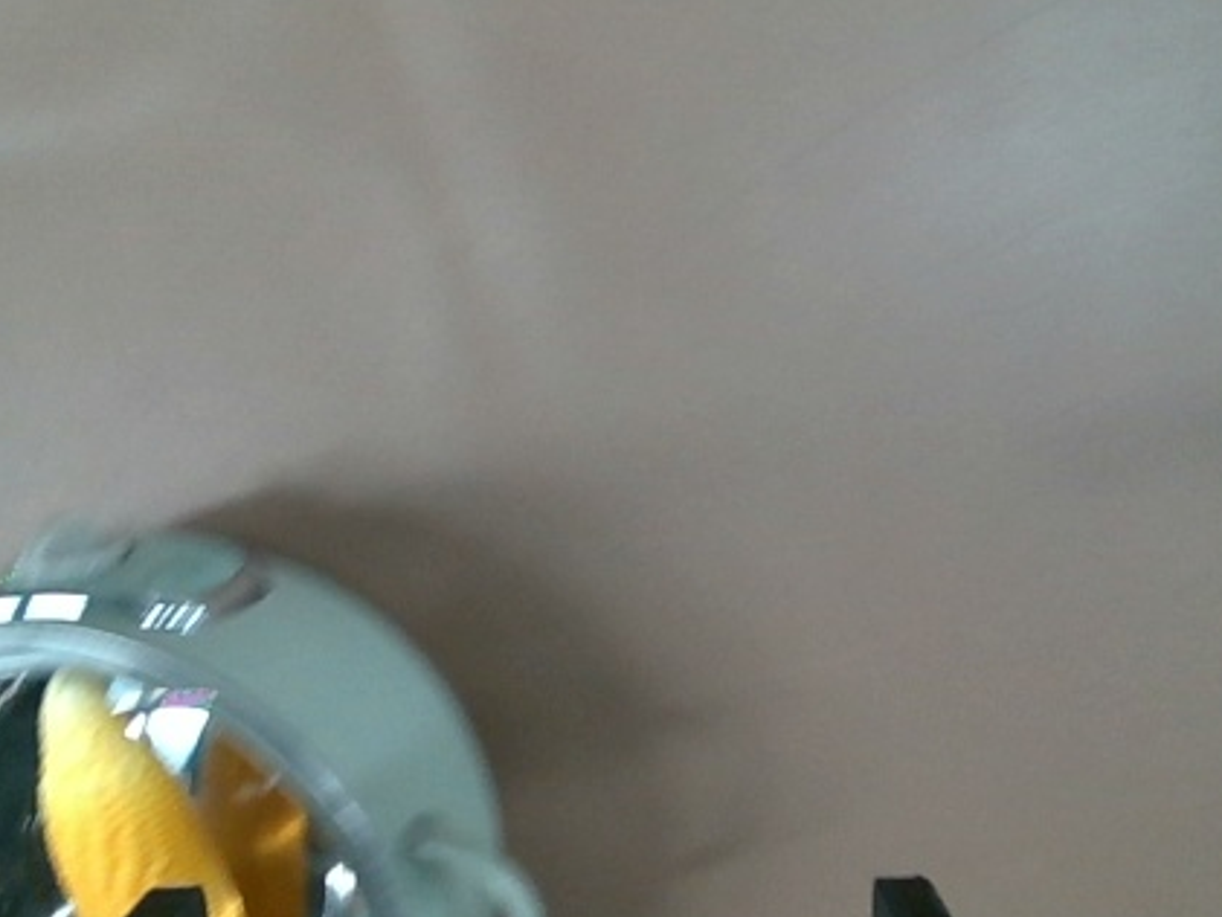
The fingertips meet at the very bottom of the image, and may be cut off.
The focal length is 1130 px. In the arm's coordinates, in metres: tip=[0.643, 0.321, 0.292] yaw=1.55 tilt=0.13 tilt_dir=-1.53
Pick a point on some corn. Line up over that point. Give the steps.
Corn: pixel (126, 843)
Going straight down, the gripper lands at: (679, 549)
Error right in the picture ≈ -0.172 m
Error up in the picture ≈ -0.079 m
Picture right, in the arm's axes = (cos(yaw), sin(yaw)) = (cos(1.55), sin(1.55)) = (0.021, 1.000)
Picture up, in the arm's axes = (-sin(yaw), cos(yaw)) = (-1.000, 0.021)
Move = error right × picture right + error up × picture up = -0.172 × (0.021, 1.000) + (-0.079) × (-1.000, 0.021) = (0.075, -0.174) m
New position = tip + move = (0.643, 0.321) + (0.075, -0.174) = (0.718, 0.147) m
Length of the move = √(0.075² + (-0.174)²) = 0.189 m
Lined up before the move (within 0.02 m)? 0.189 ≥ 0.02, so no
